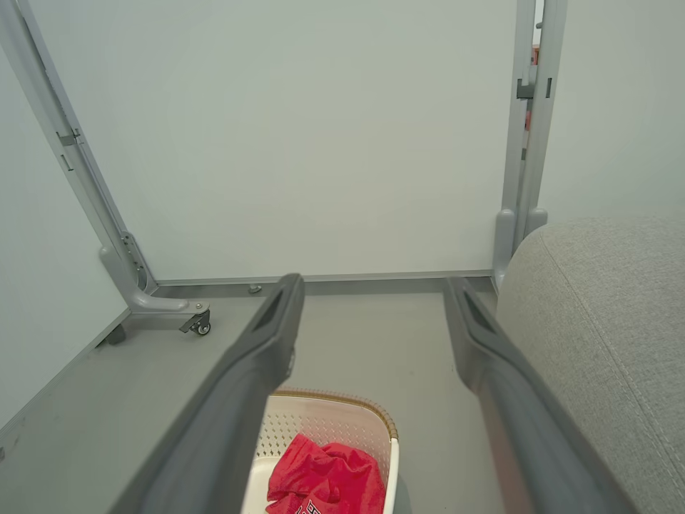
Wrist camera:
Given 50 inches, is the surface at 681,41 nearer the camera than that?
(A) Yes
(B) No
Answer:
A
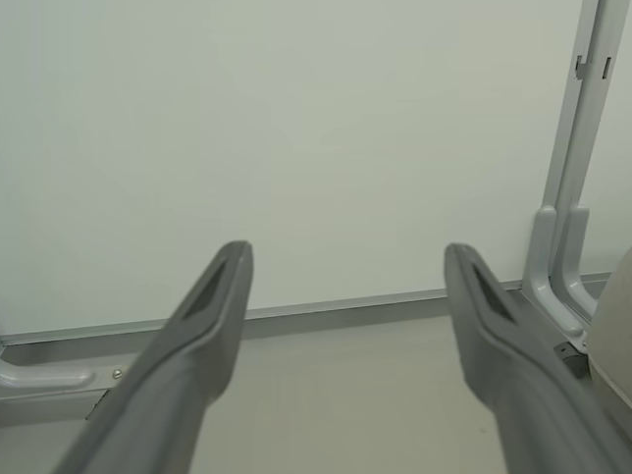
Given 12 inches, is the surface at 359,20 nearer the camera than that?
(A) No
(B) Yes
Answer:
A
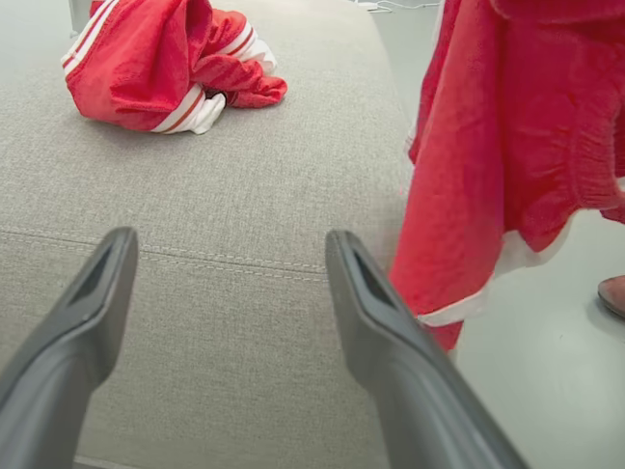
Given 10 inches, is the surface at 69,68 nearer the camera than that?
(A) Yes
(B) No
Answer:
B
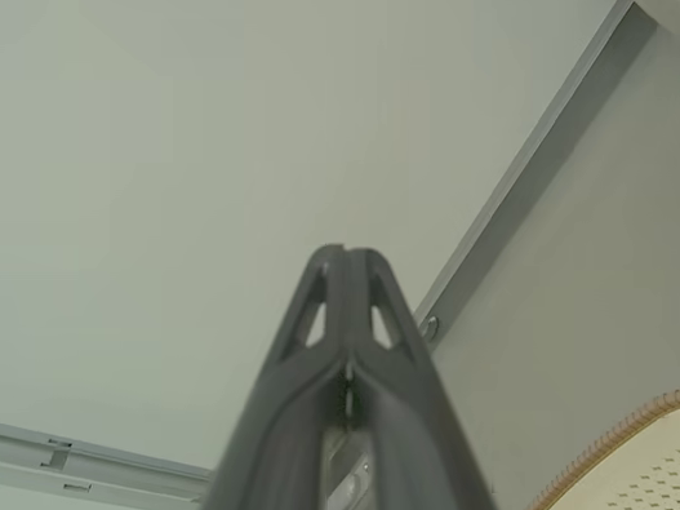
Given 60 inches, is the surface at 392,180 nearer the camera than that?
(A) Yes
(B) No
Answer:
A
